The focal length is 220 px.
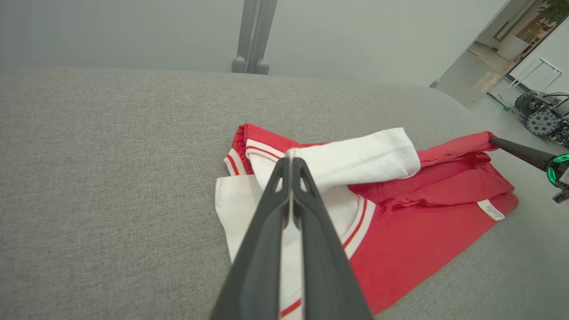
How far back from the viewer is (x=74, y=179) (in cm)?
16.9

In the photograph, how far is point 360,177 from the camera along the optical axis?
161 mm

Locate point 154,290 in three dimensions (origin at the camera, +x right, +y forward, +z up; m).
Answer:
(-0.088, 0.141, -0.092)

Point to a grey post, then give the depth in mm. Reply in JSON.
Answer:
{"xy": [258, 37], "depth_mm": 595}

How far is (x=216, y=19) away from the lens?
1.736 ft

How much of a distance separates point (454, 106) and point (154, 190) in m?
0.678

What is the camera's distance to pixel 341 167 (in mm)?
157

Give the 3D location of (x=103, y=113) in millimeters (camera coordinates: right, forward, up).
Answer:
(-189, 219, 42)

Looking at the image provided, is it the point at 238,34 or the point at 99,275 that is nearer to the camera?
the point at 99,275

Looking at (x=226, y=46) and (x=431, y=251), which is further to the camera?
(x=226, y=46)

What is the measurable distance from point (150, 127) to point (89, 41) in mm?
448

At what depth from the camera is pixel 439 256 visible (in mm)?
223

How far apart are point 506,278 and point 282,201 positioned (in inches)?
13.37

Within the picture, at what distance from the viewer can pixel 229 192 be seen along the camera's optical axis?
0.191 m

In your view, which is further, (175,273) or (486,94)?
(486,94)

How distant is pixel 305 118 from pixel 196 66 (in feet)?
1.464

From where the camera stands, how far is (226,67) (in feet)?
2.082

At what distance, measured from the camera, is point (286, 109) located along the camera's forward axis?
0.309m
